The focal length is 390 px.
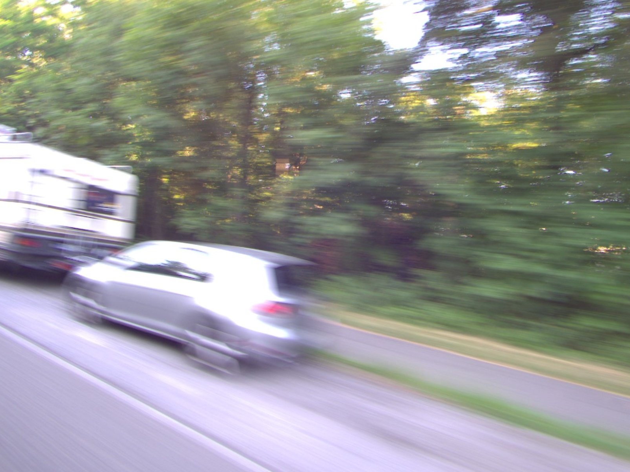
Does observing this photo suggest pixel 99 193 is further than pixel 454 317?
Yes

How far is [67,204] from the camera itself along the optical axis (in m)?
8.11

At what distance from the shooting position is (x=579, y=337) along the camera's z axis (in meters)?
7.30

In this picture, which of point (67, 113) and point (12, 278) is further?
point (67, 113)

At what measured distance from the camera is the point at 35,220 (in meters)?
7.56

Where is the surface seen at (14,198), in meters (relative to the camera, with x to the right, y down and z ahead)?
(-5.68, -0.68, 7.48)

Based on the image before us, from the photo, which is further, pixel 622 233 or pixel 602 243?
pixel 602 243

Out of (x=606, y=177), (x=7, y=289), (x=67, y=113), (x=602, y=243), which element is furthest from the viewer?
(x=67, y=113)

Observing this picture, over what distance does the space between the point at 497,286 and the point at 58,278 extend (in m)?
10.4

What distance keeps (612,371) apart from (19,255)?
1096 cm

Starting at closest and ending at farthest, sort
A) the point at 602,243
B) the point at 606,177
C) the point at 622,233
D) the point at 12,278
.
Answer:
the point at 622,233
the point at 602,243
the point at 606,177
the point at 12,278

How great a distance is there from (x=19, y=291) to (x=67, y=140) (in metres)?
11.1

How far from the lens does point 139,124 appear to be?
458 inches

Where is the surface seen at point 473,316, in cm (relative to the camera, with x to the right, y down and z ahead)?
(347, 169, 838)

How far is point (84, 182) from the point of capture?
27.7ft

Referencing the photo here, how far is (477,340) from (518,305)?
1176 millimetres

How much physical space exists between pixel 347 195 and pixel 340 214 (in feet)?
2.60

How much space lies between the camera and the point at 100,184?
878 centimetres

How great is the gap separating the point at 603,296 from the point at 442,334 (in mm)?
2877

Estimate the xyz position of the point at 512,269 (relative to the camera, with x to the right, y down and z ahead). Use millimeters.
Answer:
(3782, 618, 7365)

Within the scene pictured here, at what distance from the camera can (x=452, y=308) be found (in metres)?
9.03

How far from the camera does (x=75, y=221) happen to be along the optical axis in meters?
8.27

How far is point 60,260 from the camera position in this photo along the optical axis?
7.71 metres
